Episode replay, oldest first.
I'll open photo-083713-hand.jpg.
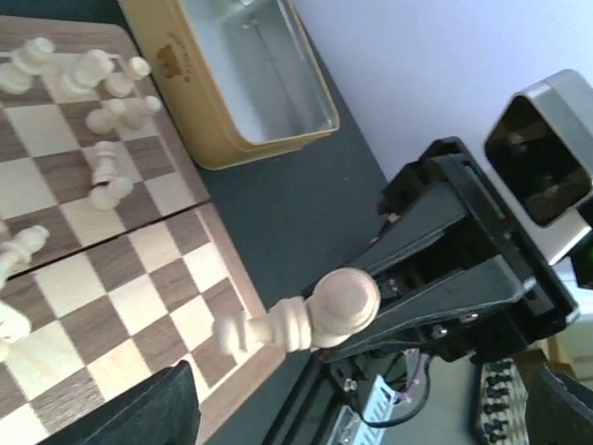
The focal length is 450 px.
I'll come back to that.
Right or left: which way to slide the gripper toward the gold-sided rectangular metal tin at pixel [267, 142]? left
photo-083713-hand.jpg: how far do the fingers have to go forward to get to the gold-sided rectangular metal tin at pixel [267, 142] ~12.3 inches
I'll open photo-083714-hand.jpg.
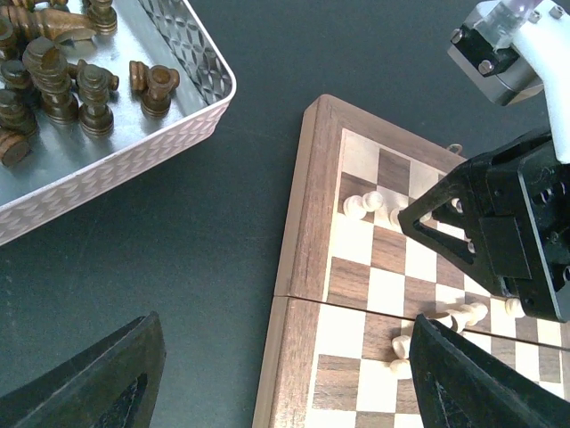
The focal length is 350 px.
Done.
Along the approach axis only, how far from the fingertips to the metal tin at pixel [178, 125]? ~3.9 inches
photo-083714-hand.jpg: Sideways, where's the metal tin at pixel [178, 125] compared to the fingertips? left: 2.1 inches
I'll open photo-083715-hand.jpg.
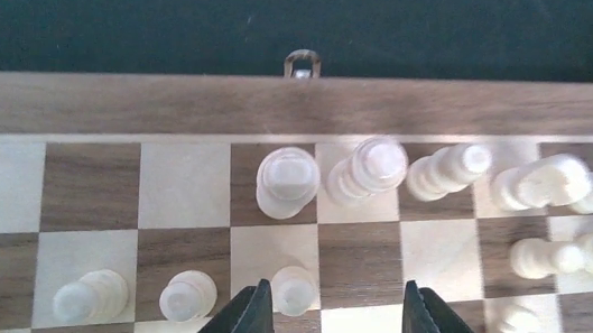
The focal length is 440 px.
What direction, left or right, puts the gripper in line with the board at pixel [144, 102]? left
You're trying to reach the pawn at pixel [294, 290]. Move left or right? left
